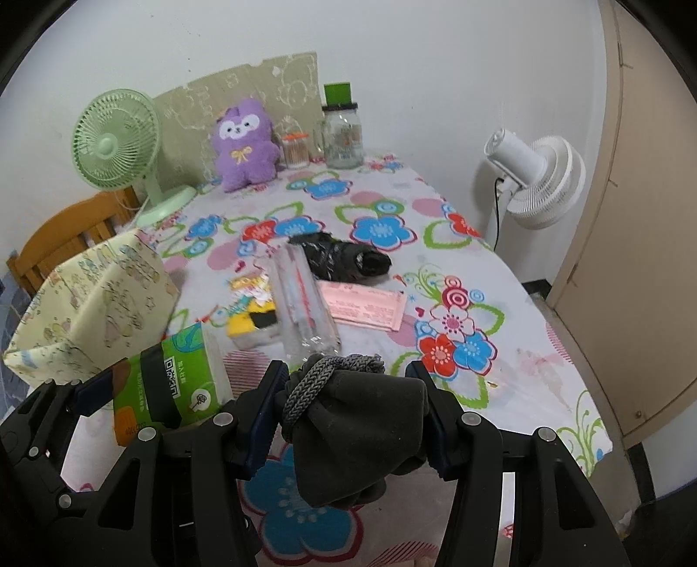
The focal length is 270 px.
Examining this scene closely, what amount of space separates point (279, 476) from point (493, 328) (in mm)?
202

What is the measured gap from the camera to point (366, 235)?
0.321 metres

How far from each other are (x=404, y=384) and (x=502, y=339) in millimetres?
163

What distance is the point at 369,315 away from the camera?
222mm

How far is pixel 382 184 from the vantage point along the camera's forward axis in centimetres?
43.8

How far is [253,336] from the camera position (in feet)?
0.672

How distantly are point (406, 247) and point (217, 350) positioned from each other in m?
0.231

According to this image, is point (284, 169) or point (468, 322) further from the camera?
point (284, 169)

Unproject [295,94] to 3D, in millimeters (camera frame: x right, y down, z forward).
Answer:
(-120, -482, 490)

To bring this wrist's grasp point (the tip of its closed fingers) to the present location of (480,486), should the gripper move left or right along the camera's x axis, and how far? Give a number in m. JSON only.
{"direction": "right", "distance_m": 0.030}

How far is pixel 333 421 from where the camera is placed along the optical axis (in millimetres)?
78

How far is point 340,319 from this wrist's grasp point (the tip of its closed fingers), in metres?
0.101

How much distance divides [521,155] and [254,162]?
0.614 m

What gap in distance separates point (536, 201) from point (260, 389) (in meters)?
0.693

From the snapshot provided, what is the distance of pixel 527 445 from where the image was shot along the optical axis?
6.1cm

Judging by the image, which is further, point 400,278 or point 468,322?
point 400,278

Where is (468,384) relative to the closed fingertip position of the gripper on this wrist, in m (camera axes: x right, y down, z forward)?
(0.088, 0.026, 0.047)

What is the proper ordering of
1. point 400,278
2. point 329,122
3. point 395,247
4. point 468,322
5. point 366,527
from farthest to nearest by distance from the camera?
point 329,122
point 395,247
point 400,278
point 468,322
point 366,527

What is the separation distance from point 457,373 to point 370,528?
0.125 meters

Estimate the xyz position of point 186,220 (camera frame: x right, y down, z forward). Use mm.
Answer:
(-305, -150, 431)

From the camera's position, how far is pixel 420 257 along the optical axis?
28.3 centimetres

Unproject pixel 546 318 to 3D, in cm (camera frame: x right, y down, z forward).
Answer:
(99.1, 9.5, 105.3)

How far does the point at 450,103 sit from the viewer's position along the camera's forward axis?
0.535 meters

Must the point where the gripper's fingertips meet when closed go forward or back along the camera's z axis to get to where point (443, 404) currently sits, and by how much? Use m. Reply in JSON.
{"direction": "back", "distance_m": 0.047}

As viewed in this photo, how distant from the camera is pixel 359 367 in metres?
0.096

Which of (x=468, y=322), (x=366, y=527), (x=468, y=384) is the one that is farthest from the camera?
(x=468, y=322)

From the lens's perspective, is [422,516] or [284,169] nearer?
[422,516]
